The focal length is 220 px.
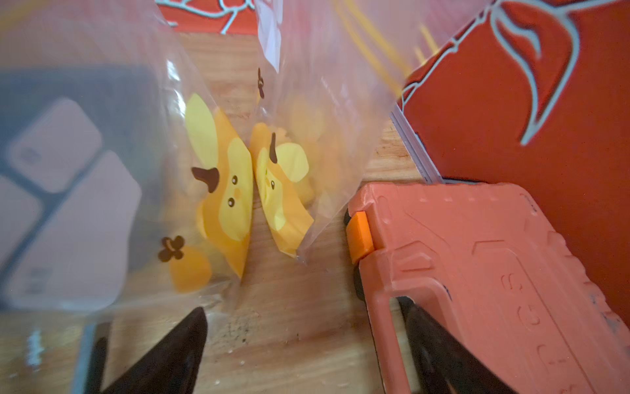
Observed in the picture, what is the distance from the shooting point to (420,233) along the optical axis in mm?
179

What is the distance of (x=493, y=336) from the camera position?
0.146m

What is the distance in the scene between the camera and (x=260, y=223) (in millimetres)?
223

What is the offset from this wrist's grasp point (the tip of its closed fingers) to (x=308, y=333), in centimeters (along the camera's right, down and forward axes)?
(0.0, 5.7, 8.5)

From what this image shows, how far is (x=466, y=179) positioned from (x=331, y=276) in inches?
9.40

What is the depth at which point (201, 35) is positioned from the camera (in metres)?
0.389

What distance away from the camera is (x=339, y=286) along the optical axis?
203mm

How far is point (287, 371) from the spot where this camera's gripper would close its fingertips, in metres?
0.105

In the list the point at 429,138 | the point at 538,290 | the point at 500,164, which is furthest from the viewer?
the point at 429,138

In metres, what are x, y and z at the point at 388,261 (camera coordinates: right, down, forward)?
(0.058, 0.047, 0.160)

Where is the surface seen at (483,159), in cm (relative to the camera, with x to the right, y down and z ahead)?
(22.5, -3.9, 28.2)

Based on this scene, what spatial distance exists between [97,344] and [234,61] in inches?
14.35

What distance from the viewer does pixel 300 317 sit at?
0.608 feet

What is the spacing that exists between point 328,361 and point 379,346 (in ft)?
0.151

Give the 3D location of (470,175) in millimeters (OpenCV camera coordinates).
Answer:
(221, -21, 300)

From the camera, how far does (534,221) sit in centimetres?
20.4

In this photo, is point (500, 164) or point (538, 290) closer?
point (538, 290)

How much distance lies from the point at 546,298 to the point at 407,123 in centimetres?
29.3

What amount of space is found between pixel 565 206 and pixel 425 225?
0.512 ft

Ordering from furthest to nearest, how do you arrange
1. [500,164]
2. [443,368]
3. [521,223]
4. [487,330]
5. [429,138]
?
[429,138] → [500,164] → [521,223] → [487,330] → [443,368]

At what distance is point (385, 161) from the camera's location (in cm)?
28.9

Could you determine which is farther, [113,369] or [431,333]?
[113,369]

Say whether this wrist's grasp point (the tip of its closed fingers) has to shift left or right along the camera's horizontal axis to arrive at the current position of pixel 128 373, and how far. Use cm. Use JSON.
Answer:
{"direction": "left", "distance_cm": 5.1}

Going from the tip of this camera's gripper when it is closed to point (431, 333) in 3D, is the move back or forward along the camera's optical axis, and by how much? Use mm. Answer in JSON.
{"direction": "back", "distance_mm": 17}

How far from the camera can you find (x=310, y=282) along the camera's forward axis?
201mm

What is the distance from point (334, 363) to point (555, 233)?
225mm
